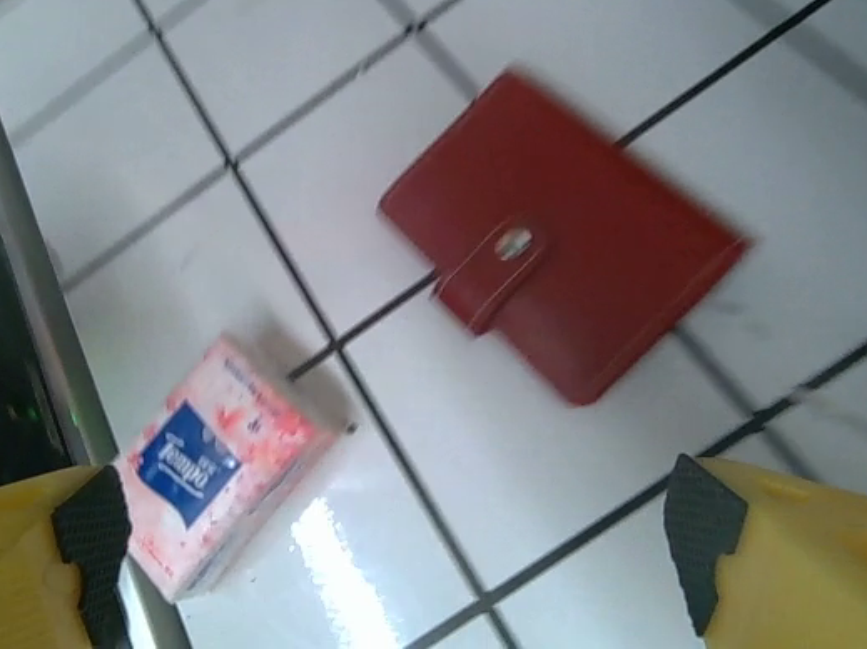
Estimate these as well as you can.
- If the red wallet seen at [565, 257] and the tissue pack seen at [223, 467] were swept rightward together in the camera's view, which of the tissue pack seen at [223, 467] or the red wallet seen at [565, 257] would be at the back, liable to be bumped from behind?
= the tissue pack
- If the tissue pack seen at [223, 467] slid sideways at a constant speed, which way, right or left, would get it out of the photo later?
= right
